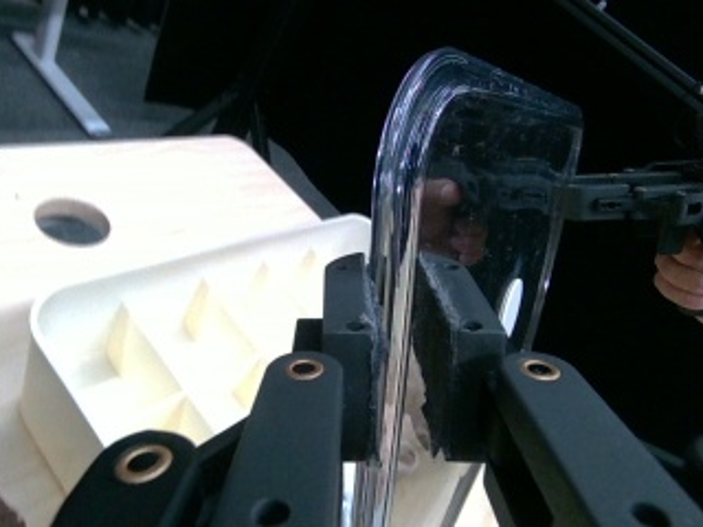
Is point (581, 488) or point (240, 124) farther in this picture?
point (240, 124)

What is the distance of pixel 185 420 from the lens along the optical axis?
25.0 cm

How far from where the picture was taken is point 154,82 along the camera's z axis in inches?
55.02

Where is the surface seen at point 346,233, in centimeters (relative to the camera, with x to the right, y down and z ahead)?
(-0.5, -2.6, 41.8)

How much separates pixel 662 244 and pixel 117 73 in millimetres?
1944

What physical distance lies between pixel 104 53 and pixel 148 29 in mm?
398

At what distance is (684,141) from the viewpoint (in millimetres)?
965

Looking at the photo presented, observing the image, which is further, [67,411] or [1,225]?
[1,225]

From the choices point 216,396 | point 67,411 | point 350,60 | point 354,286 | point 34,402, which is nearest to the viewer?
point 354,286

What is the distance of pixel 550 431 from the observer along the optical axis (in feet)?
0.190

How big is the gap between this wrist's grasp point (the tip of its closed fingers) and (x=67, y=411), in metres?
0.166

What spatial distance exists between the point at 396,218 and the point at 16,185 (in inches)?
13.93

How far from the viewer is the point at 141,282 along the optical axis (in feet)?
0.882

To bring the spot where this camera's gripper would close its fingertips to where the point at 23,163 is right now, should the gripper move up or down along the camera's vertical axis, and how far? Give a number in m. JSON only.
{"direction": "up", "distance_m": 0.084}

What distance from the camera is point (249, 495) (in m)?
0.049

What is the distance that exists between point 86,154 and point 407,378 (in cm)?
40.3

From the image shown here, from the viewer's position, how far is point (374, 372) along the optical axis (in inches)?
3.23

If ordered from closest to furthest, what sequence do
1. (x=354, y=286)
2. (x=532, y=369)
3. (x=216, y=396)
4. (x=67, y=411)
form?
1. (x=532, y=369)
2. (x=354, y=286)
3. (x=67, y=411)
4. (x=216, y=396)

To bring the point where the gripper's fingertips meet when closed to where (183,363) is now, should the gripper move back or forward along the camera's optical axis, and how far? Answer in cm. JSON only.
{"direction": "forward", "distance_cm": 18.9}

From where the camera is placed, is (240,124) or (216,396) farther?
(240,124)

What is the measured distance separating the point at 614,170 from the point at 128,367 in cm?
108.3

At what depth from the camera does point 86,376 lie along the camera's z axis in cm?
26.7

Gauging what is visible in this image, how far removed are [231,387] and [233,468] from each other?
10.34 inches

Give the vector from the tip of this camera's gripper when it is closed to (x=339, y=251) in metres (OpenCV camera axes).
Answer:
(-0.020, -0.018, 0.307)

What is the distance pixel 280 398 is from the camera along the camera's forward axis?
0.212ft

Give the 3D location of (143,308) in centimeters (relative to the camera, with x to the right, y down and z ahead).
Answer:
(-12.4, 2.7, 28.3)

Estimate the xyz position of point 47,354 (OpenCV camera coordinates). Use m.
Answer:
(-0.125, 0.038, 0.194)
